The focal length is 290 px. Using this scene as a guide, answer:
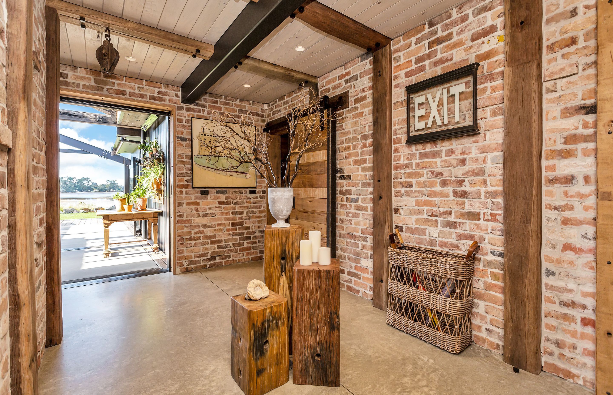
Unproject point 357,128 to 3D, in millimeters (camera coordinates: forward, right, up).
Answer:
(2801, 492, 674)

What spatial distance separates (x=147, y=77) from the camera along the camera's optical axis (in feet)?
10.8

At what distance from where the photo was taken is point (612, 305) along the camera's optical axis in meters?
1.40

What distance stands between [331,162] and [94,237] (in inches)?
234

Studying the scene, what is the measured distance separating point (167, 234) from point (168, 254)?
0.36 m

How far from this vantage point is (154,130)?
217 inches

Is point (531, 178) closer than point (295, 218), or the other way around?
point (531, 178)

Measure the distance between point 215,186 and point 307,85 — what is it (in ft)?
5.85

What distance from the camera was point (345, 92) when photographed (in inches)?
115

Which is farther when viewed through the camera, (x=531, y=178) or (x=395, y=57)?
(x=395, y=57)

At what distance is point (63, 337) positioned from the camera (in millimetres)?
2105

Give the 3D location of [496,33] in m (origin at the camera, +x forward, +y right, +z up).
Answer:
(1.80, 1.19, 1.03)

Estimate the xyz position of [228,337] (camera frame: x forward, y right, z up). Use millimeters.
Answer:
(2094, -568, -1020)

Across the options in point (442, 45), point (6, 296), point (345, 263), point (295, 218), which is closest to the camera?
point (6, 296)

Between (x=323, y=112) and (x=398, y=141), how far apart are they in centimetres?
97

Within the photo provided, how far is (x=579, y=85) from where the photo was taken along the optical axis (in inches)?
59.3

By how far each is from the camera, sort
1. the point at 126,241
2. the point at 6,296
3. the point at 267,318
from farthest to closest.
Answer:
the point at 126,241
the point at 267,318
the point at 6,296

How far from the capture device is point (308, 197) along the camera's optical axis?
11.3 feet

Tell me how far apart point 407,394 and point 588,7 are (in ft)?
7.21

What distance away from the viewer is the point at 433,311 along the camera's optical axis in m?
1.96

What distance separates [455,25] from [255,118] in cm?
286

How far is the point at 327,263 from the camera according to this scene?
1623 millimetres

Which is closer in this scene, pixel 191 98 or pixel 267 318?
pixel 267 318
